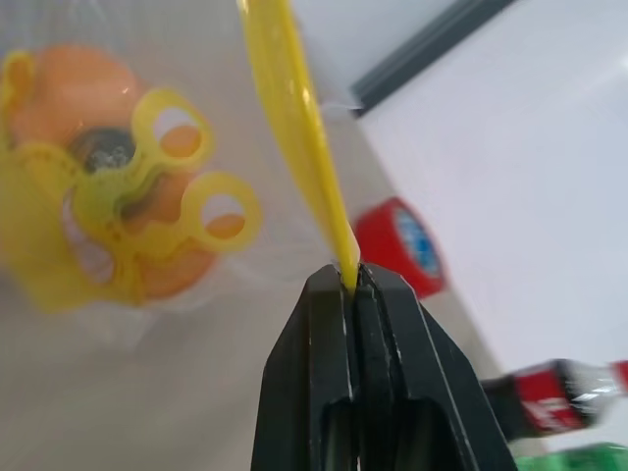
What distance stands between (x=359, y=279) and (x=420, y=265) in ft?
1.10

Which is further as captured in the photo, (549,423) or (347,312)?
(549,423)

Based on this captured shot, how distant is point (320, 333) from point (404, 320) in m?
0.01

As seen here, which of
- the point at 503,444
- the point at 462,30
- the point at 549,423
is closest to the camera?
the point at 503,444

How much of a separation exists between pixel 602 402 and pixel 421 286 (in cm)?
18.0

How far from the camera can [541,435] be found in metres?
0.35

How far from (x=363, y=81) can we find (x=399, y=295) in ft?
2.60

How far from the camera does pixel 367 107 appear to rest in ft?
2.63

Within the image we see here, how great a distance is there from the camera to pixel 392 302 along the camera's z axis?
0.234 ft

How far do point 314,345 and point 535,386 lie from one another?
1.237 feet

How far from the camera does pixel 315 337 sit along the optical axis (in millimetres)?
66

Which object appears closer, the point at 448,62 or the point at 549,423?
the point at 549,423

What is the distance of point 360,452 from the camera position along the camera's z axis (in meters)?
0.06

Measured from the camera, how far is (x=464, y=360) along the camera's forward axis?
0.210 ft

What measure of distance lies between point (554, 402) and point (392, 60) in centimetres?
65.7

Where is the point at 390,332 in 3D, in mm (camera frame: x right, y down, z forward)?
(14, 17, 67)

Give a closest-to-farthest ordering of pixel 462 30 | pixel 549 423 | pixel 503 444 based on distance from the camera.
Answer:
1. pixel 503 444
2. pixel 549 423
3. pixel 462 30

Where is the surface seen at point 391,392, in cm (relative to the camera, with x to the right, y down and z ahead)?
(1.3, 2.4, 5.9)

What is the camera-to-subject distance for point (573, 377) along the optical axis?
0.34 meters

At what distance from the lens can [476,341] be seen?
55.5 centimetres

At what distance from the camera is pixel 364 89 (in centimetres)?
79.3

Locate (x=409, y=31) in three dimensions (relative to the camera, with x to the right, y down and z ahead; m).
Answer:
(0.193, -0.391, 0.730)

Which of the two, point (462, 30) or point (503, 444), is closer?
point (503, 444)
